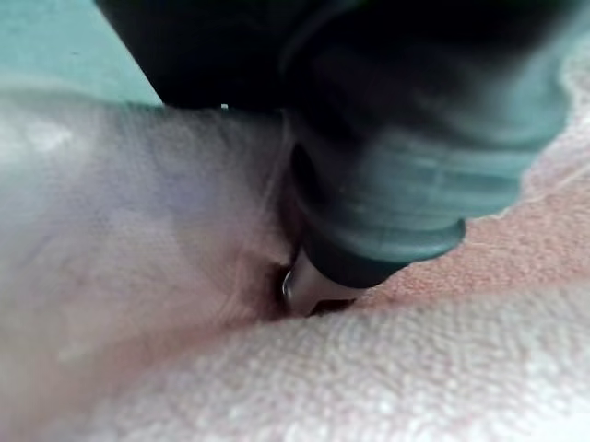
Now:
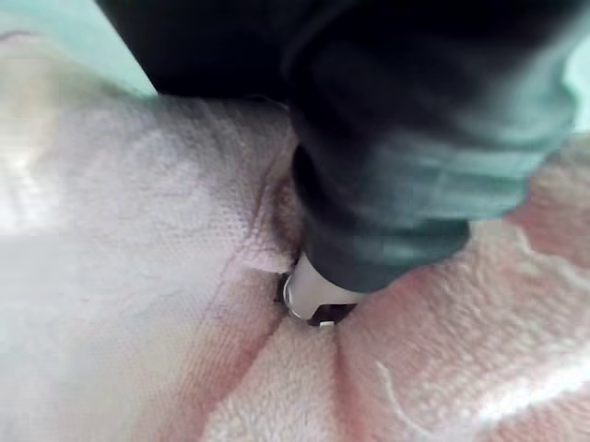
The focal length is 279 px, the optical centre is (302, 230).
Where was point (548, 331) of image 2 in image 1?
out of view
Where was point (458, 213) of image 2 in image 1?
moved
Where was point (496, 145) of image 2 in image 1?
on the gripper
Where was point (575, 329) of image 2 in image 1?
out of view
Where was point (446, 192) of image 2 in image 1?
moved
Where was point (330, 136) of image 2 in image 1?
on the gripper
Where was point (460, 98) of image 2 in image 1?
on the gripper
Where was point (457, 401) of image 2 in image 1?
out of view
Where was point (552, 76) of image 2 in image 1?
on the gripper
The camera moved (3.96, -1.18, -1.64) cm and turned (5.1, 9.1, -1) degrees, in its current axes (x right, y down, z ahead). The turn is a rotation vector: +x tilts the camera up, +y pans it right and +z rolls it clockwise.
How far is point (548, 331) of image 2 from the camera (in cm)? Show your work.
Same point in image 1: out of view, so can't triangulate
Estimated depth ≈ 7.4 cm
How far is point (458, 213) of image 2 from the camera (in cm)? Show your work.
Same point in image 1: it moved, so can't triangulate
Estimated depth ≈ 7.4 cm
